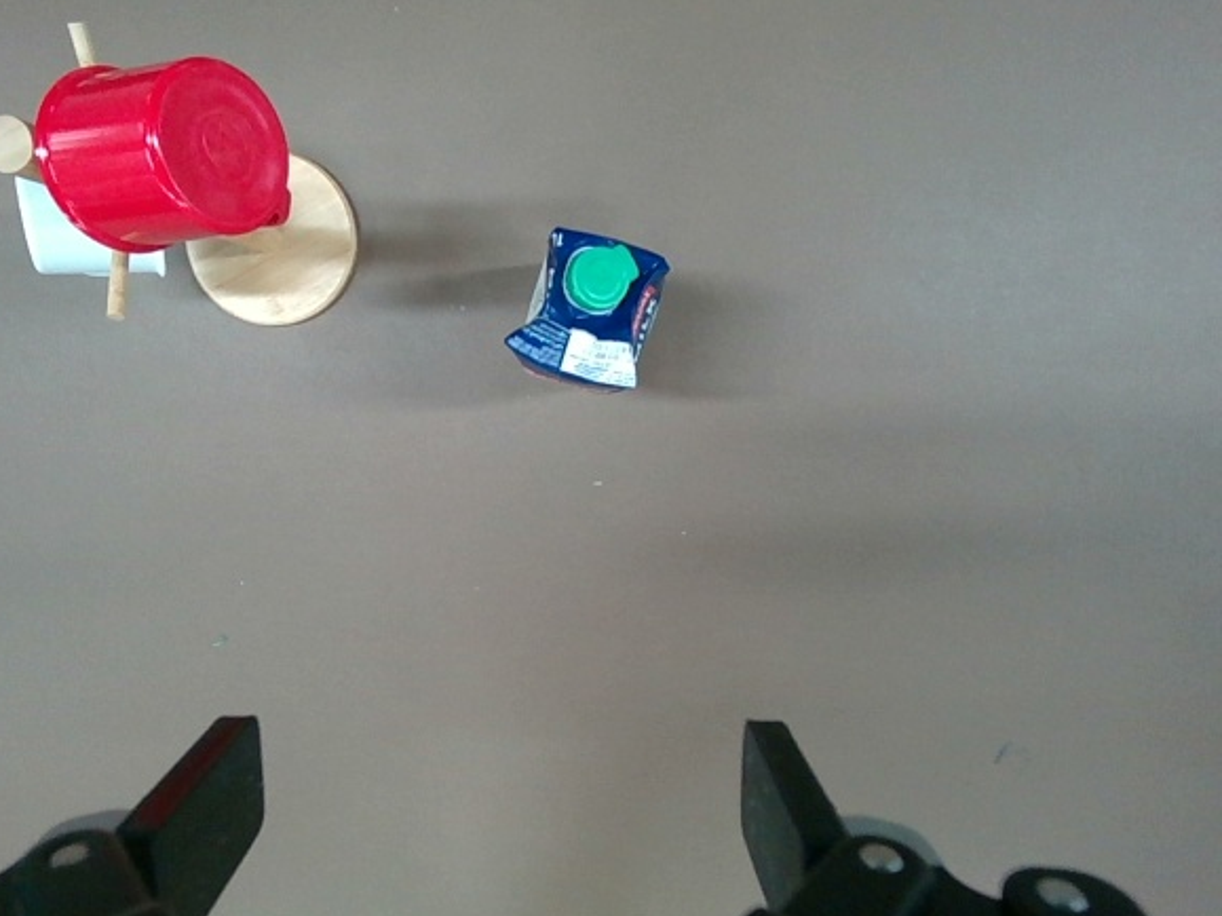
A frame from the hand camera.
Edge to edge, how wide is the green cap?

It measures about 34 millimeters.

Estimate the distance from the camera to the green cap.

Roughly 405 millimeters.

